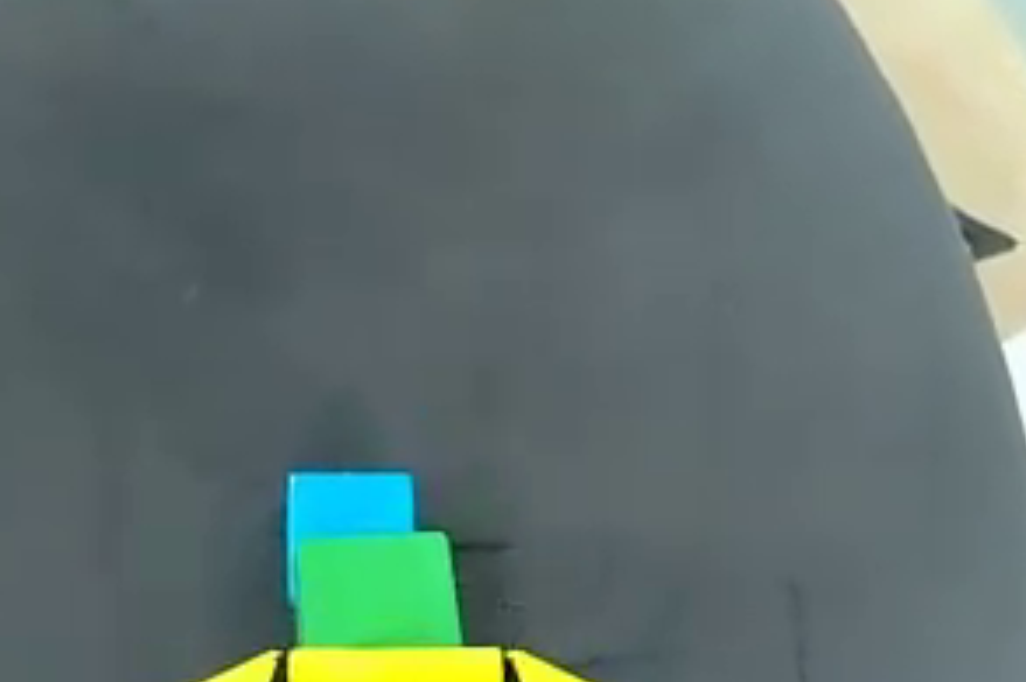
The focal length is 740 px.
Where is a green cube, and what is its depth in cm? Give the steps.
Position in the image: (372, 592)
Opposite edges: (299, 589), (453, 589)
Apparent size = 453 − 299 = 154 px
Actual size ≈ 2.9 cm
Depth = focal length × actual size / apparent size = 740 × 2.9 / 154 = 13.9 cm
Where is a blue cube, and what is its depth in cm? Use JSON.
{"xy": [323, 505], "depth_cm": 16.9}
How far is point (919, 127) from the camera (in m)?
1.660
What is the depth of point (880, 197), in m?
0.296
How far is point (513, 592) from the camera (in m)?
0.196
